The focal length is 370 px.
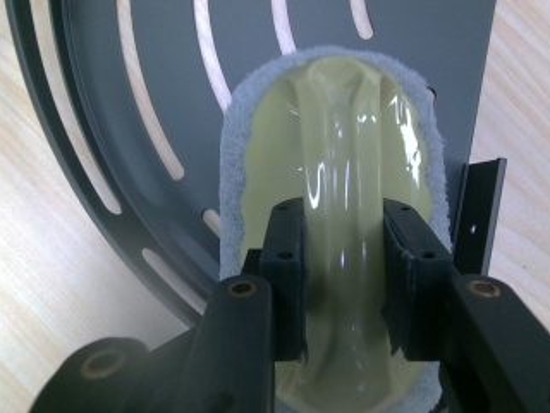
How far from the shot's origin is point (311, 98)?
0.089 m

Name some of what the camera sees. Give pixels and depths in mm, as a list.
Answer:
- dark grey slotted metal tray (98,104): 202 mm

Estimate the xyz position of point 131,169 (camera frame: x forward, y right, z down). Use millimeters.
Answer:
(202, -74, -19)

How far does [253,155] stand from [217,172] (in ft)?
0.304

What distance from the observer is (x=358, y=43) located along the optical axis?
18.7 centimetres

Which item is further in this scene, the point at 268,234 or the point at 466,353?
the point at 268,234

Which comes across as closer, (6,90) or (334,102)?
(334,102)

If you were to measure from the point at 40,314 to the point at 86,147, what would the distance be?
9.4 cm

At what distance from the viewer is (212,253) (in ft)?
0.658

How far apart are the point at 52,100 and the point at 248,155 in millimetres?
117

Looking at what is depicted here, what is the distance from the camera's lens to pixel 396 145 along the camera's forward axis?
3.90 inches

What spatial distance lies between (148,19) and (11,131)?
0.094m

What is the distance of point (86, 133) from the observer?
7.64 inches

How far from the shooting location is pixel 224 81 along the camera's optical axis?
0.195 m

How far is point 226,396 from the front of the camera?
0.164 feet

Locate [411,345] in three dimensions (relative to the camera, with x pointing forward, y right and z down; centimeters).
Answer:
(7.6, 2.9, 2.9)

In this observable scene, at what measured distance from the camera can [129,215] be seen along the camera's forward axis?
19.4 centimetres

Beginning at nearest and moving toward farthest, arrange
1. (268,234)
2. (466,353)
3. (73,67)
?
(466,353), (268,234), (73,67)
